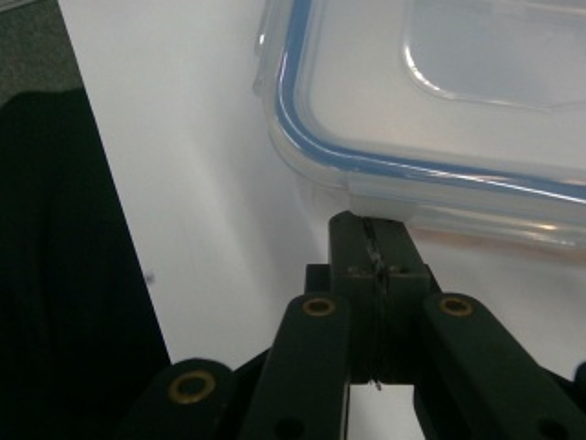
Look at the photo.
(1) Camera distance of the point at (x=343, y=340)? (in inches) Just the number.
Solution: 2.4
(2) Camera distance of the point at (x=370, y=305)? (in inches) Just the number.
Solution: 3.1
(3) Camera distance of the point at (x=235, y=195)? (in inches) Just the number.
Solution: 5.9
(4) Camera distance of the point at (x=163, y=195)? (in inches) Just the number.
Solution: 6.0
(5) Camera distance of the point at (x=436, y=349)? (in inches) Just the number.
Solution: 2.5
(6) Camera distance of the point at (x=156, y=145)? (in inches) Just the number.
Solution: 6.2
